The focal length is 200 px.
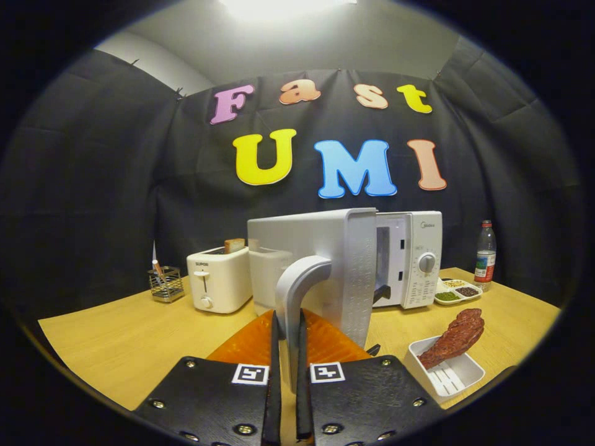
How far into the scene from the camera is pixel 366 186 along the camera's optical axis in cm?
81.4

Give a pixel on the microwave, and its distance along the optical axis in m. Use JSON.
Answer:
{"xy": [411, 267], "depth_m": 0.356}

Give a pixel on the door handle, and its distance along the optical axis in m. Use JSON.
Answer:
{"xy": [292, 291], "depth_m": 0.112}

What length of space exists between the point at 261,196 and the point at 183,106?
3.256ft

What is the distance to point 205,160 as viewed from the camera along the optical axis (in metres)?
0.931

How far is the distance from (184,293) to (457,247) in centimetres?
112.8

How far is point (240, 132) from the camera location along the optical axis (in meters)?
0.931

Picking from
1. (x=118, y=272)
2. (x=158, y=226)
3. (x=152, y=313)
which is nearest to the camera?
(x=152, y=313)

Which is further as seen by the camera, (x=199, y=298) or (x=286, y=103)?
(x=286, y=103)

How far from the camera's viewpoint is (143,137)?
0.788m

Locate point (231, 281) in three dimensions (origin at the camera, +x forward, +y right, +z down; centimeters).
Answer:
(42.1, -14.7, 15.0)

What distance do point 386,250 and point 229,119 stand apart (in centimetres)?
107.5

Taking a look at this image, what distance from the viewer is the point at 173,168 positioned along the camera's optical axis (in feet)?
3.035

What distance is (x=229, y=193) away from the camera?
2.955ft

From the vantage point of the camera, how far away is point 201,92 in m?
1.006

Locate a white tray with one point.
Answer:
(448, 375)

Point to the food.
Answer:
(453,337)

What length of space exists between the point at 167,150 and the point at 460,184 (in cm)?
158.7

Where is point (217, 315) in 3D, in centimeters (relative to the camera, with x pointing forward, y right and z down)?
(40.3, -18.7, 24.8)

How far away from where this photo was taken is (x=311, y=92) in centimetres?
90.1

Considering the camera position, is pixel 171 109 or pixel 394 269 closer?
pixel 394 269
